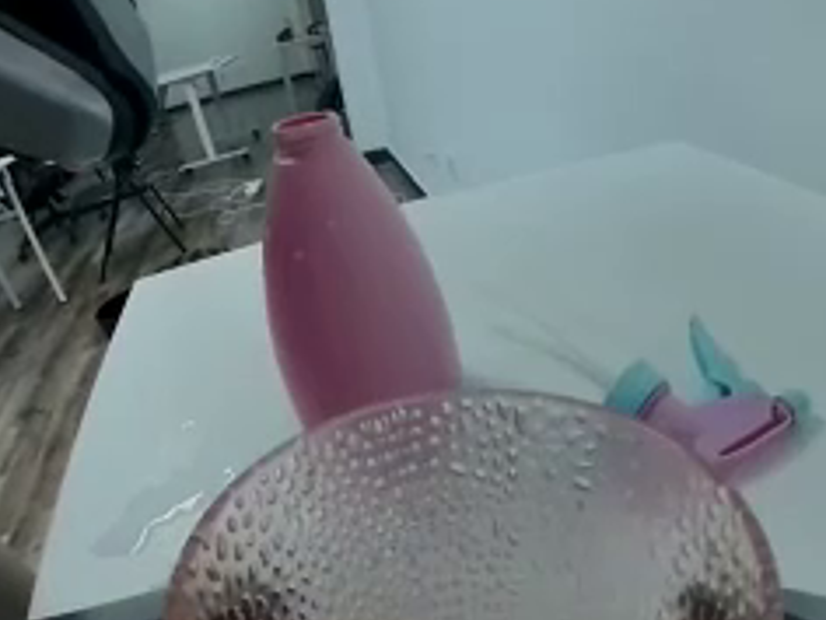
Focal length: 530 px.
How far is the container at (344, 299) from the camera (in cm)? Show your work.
True size ≈ 6.4 cm
Edges: (265, 282), (417, 240)
Size in pixels = √((417 - 265)² + (282 - 240)²) = 158 px
Depth = focal length · true size / size in pixels = 530 · 6.4 / 158 = 21.5 cm
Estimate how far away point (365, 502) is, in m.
0.101
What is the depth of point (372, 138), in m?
3.267
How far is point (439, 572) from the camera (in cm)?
10.4
